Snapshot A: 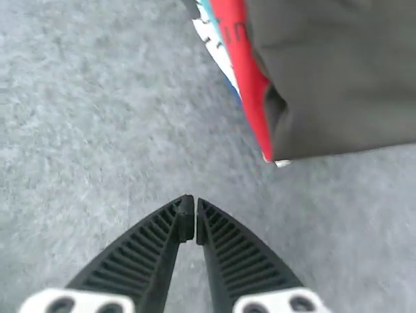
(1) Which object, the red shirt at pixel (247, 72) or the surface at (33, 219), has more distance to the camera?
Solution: the surface at (33, 219)
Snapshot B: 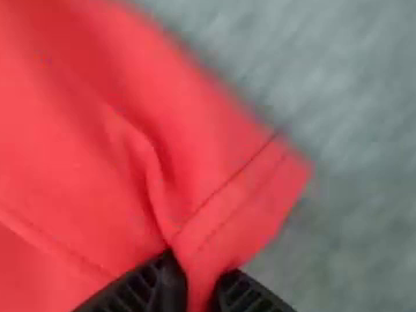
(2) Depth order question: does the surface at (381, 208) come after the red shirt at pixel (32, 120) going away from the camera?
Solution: yep
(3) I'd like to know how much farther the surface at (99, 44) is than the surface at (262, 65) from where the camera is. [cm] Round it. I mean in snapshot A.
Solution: about 9 cm
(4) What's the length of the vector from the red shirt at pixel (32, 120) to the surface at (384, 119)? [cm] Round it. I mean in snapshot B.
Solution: about 13 cm
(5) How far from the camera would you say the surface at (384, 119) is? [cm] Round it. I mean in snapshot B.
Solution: about 20 cm
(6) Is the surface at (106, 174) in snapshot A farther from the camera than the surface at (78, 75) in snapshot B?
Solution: yep
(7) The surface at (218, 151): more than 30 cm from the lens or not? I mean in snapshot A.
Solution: nope
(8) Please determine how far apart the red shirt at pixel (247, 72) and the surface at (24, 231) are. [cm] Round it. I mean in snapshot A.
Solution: about 24 cm
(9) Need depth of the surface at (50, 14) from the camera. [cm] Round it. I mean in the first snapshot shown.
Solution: about 26 cm
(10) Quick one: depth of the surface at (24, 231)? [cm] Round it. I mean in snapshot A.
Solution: about 26 cm
